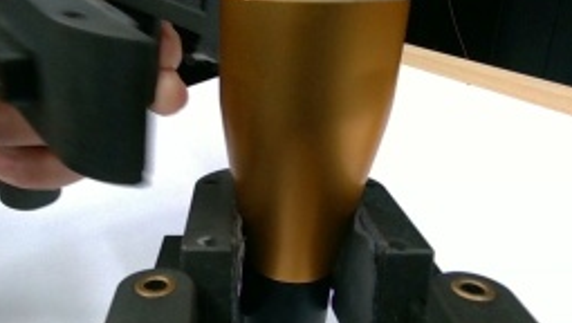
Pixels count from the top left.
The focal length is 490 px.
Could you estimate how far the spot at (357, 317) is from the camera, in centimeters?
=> 8.1
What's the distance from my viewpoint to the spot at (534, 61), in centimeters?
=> 132.2
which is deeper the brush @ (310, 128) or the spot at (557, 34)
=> spot at (557, 34)
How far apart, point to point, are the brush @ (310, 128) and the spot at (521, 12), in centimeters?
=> 143.0
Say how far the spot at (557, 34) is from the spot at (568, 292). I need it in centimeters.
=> 119.7
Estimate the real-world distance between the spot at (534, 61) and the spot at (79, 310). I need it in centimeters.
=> 134.5
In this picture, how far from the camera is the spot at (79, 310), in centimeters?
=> 25.5
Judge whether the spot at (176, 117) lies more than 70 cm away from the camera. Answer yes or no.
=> No.
